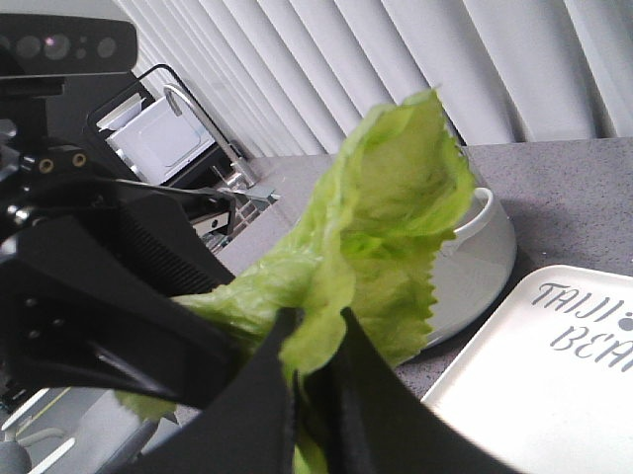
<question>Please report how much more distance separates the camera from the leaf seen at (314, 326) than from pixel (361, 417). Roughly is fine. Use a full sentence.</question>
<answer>Along the viewing axis, the leaf seen at (314, 326) lies beyond pixel (361, 417) by 1 inch.</answer>
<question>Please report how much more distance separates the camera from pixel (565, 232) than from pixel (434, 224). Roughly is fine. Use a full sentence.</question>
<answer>Along the viewing axis, pixel (565, 232) lies beyond pixel (434, 224) by 16 inches.</answer>
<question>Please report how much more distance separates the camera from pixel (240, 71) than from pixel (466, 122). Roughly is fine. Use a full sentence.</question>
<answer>Along the viewing axis, pixel (240, 71) lies beyond pixel (466, 122) by 20 inches.</answer>
